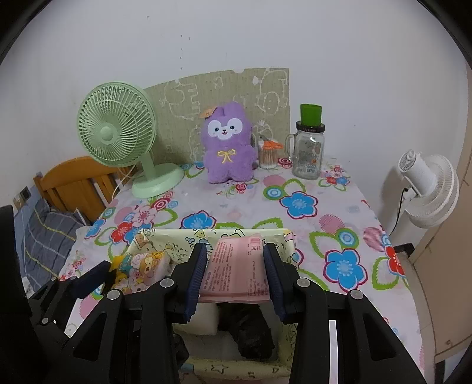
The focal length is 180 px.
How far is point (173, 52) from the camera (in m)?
0.368
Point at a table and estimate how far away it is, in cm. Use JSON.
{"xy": [348, 213], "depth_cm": 32.8}
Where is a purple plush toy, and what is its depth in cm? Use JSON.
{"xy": [227, 145], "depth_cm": 42.8}
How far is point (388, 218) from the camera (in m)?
0.675
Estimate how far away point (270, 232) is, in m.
0.198
